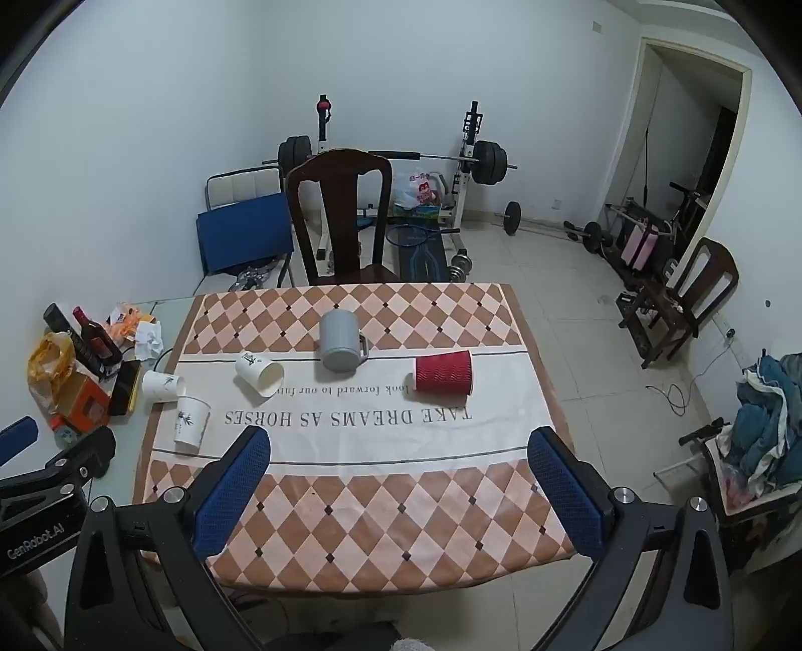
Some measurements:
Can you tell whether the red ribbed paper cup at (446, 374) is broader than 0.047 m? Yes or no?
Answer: yes
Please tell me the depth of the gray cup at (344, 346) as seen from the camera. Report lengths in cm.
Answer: 57.6 cm
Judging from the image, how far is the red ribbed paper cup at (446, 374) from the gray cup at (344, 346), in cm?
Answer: 19.8 cm
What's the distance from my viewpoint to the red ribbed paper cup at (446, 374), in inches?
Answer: 22.0 in
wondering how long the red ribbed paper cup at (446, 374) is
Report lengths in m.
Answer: 0.107 m
